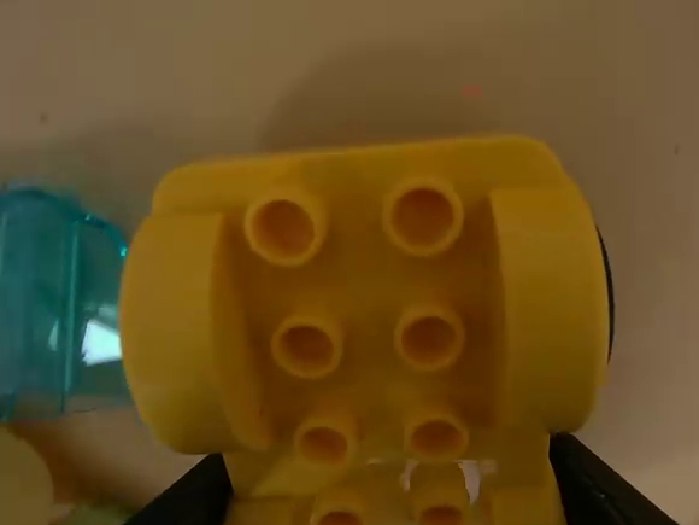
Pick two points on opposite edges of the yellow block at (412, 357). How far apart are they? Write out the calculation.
Physical size ≈ 5.5 cm
Endpoints: (124, 357), (608, 357)
Apparent size = 608 − 124 = 484 px
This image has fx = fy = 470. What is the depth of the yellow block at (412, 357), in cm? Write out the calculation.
Depth = focal length × physical size / apparent size = 470 × 5.5 / 484 = 5.3 cm
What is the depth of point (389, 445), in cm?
6.5
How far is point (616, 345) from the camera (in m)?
0.087
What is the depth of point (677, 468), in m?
0.099
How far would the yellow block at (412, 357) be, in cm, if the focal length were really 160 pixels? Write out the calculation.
Depth = focal length × physical size / apparent size = 160 × 5.5 / 484 = 1.8 cm
